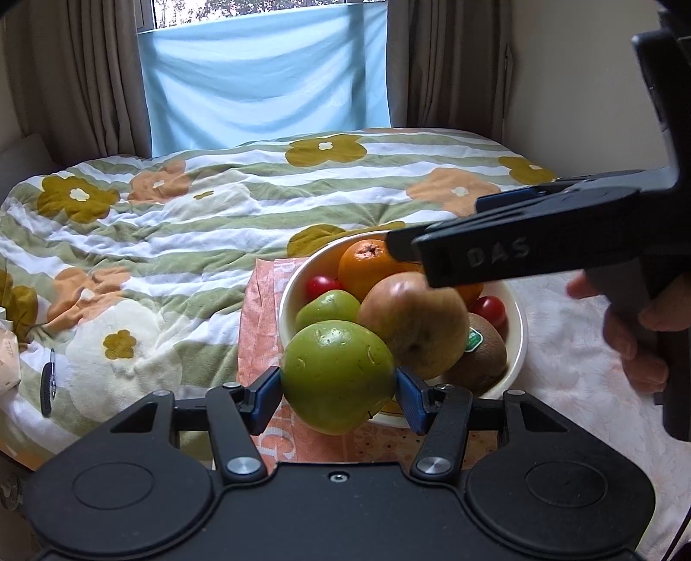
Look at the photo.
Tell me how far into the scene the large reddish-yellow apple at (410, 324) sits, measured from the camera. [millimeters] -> 164
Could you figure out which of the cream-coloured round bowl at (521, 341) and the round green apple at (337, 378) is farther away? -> cream-coloured round bowl
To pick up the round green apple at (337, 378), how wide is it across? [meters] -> 0.047
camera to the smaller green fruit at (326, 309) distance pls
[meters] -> 0.223
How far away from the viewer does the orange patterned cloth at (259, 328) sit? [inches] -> 10.5
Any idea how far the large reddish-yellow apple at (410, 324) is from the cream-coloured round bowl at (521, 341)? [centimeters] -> 11.5
